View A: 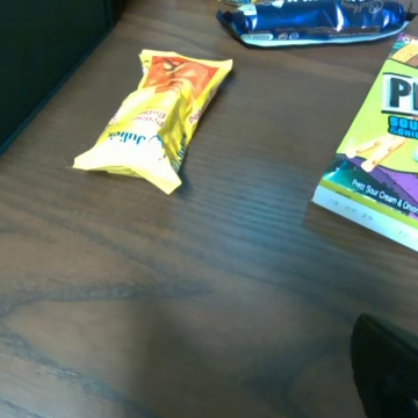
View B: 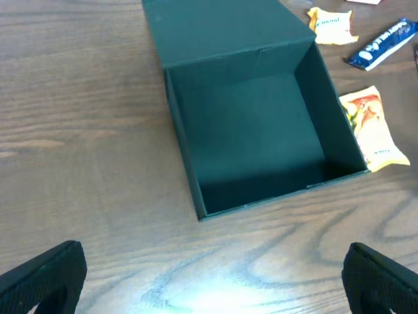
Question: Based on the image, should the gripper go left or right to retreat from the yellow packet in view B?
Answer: Left

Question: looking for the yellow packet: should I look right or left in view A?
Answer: Left

